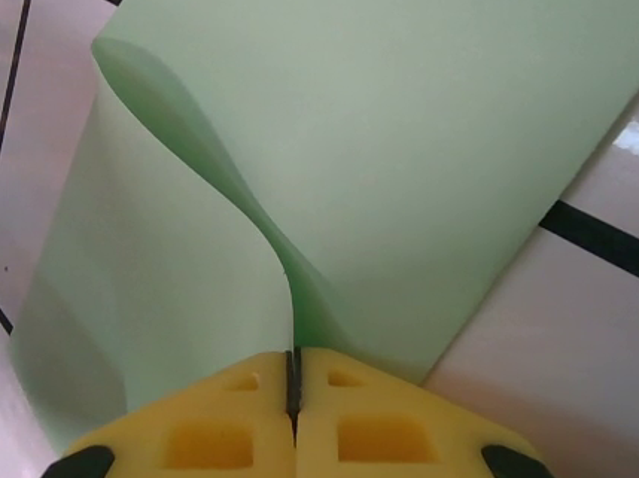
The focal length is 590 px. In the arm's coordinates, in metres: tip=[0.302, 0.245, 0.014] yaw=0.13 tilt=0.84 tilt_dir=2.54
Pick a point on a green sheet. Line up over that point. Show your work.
Green sheet: at (393, 14)
Spot straight below the gripper: (313, 378)
Gap right in the image ≈ 0.018 m
Gap up in the image ≈ 0.056 m
Image right, in the arm's axes = (cos(yaw), sin(yaw)) = (cos(0.13), sin(0.13)) = (0.992, 0.130)
Image up, in the arm's axes = (-sin(yaw), cos(yaw)) = (-0.130, 0.992)
Move = gap right × image right + gap up × image up = 0.018 × (0.992, 0.130) + 0.056 × (-0.130, 0.992) = (0.011, 0.058) m
Target = tip + move = (0.302, 0.245) + (0.011, 0.058) = (0.313, 0.303) m
Distance to move = √(0.011² + 0.058²) = 0.059 m
Already lined up (within 0.02 m)? 0.059 ≥ 0.02, so no
